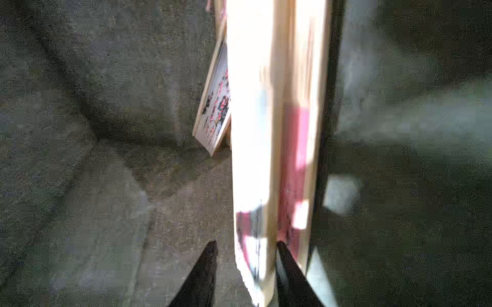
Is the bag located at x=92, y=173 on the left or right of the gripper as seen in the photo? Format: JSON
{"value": "left"}

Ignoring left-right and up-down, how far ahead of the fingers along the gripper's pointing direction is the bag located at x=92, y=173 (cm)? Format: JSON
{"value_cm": 6.4}

